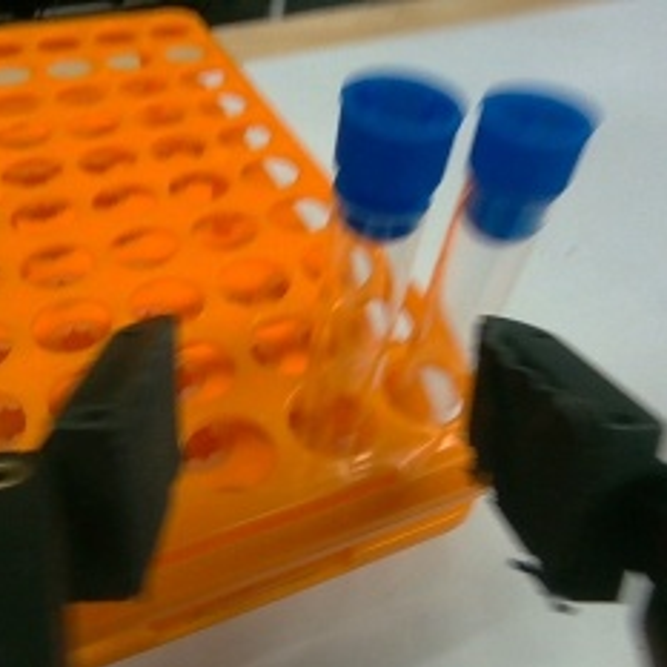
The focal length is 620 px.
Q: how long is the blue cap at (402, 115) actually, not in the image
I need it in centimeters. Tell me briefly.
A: Physically, the blue cap at (402, 115) is about 2.2 cm in length.
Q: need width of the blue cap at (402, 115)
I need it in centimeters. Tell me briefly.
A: The blue cap at (402, 115) has a width of 1.4 cm.
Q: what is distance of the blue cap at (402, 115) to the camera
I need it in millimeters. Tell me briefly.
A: The range from the camera to the blue cap at (402, 115) is 80 mm.
